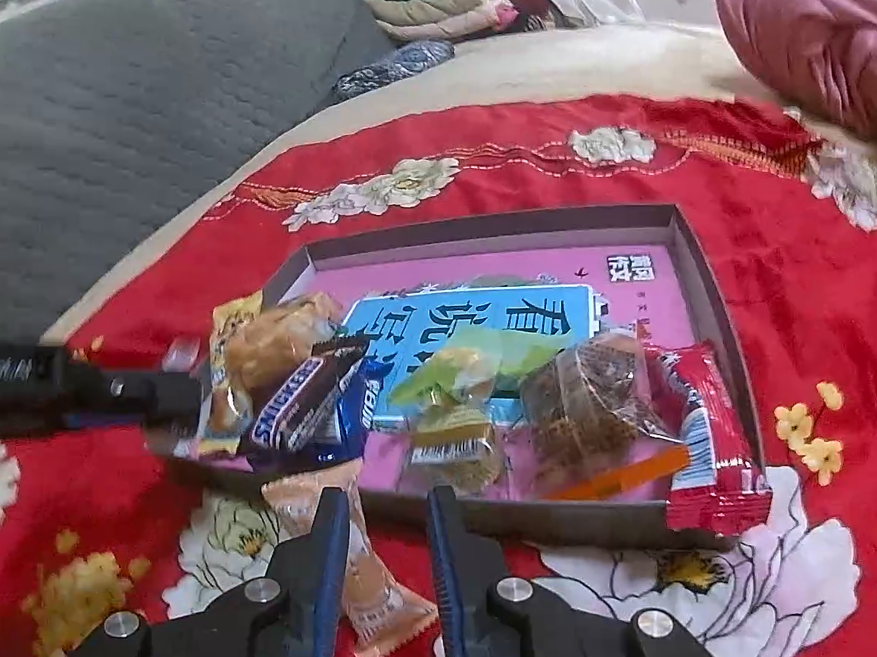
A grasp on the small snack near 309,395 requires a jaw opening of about 2.7 centimeters.
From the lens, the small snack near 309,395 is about 21.1 centimeters away.
